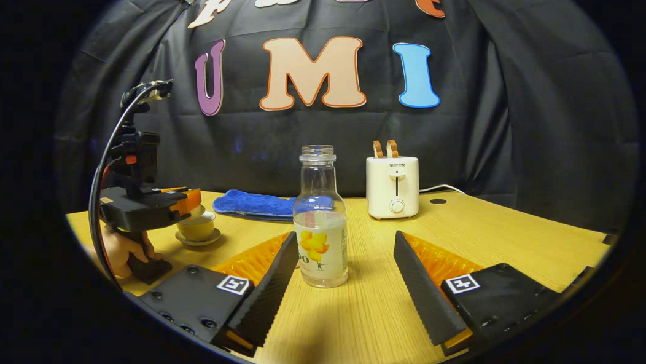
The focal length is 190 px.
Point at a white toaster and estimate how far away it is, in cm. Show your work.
Position in the image: (392, 171)
Edge pixels: (366, 179), (418, 179)
Size in pixels = 418 − 366 = 52 px
Physical size ≈ 13.4 cm
Distance from the camera = focal length × physical size ÷ size in pixels = 190 × 13.4 ÷ 52 = 49.0 cm
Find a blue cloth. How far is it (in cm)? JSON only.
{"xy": [247, 205], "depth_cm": 44.4}
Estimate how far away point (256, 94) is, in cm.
59.9
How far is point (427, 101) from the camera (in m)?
0.62
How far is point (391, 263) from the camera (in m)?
0.25
